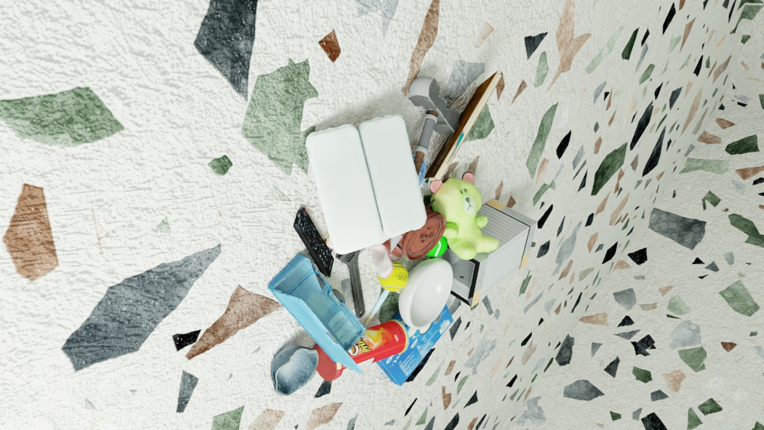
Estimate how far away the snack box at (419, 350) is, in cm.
142.9
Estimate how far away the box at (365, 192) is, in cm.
92.1
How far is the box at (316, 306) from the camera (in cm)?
100.6
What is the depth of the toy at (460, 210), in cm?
125.0
